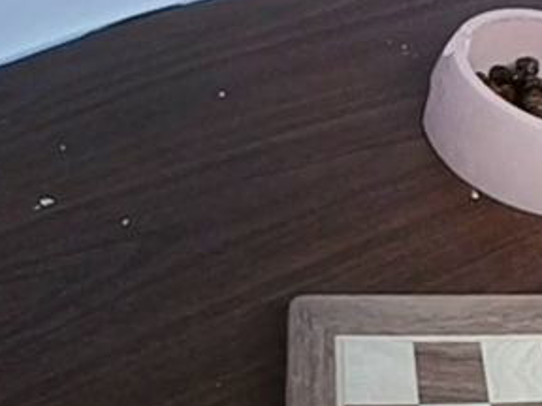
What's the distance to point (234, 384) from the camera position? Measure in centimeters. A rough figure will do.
28

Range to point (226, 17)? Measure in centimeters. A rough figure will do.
50

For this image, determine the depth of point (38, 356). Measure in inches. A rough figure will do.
11

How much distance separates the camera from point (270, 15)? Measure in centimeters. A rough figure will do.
50

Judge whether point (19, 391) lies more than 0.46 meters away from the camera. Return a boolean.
False

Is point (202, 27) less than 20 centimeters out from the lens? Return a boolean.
False

